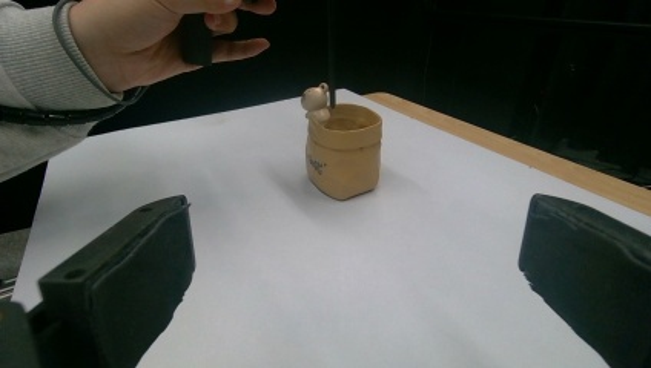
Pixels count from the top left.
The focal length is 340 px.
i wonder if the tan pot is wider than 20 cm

no

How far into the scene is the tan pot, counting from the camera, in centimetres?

30.9 cm

